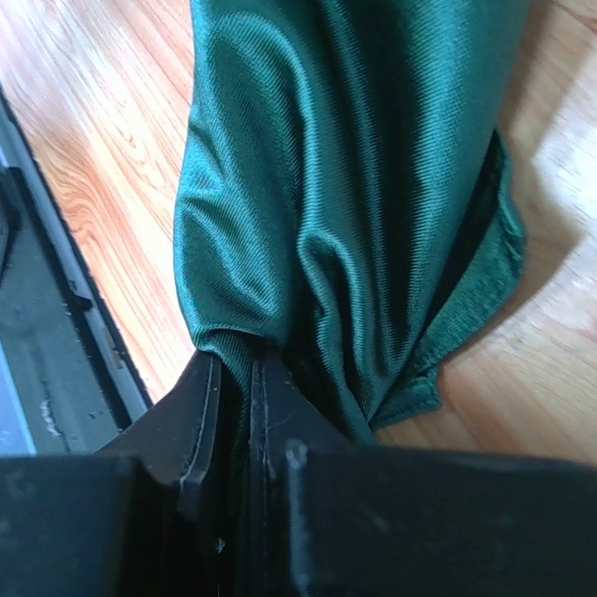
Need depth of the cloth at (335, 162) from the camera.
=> 11.9 cm
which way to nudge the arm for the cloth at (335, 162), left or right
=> right
